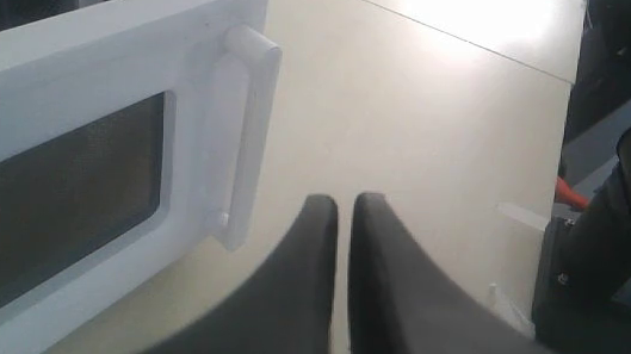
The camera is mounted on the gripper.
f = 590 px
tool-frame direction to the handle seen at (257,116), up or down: down
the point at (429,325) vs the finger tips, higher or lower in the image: lower
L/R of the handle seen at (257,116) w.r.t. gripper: left
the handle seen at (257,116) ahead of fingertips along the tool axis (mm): 254
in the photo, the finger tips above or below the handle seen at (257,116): below
